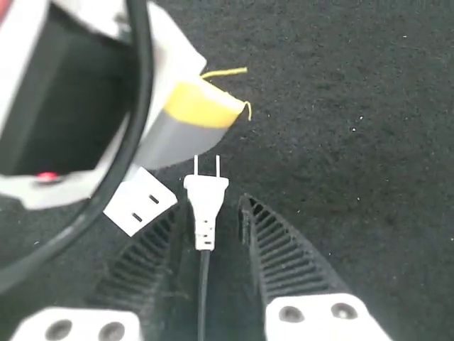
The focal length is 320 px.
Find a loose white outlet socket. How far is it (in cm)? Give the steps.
Pixel: (140, 209)
Endpoints: (117, 224), (159, 182)
Span in pixels = √((159 − 117)² + (224 − 182)²) = 59 px
True span ≈ 3.2 cm
Distance = focal length × true span ÷ span in pixels = 320 × 3.2 ÷ 59 = 17.4 cm
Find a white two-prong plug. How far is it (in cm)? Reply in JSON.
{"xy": [205, 202], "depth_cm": 12.7}
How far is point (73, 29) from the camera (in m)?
0.061
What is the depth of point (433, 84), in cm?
22.0
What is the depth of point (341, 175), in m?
0.195
